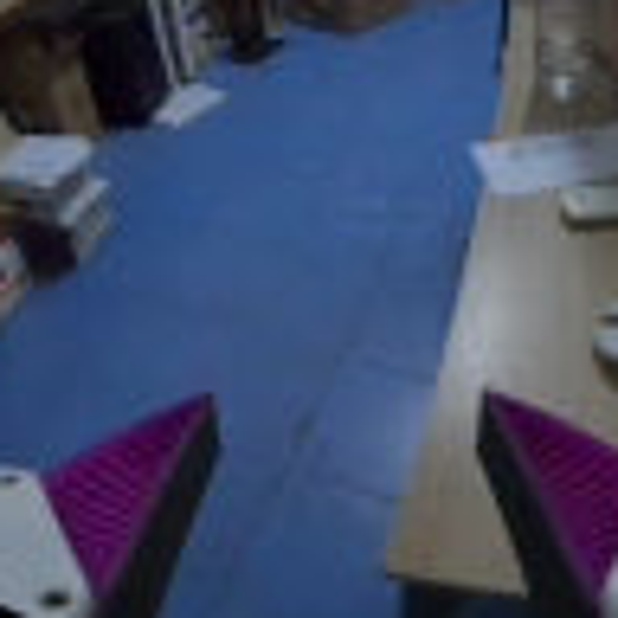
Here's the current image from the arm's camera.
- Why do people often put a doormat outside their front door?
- So that people can wipe dirt and water off their shoes before going inside.
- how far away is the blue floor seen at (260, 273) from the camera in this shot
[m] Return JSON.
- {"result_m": 1.50}
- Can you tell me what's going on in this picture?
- A gripper with two purple and black fingers points into a cluttered room with a blue floor, a light wooden table on the right, and stacked items and boxes on the left.
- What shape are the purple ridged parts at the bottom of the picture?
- Roughly triangular, tapering to a point
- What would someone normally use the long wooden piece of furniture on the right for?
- Working at or putting things on
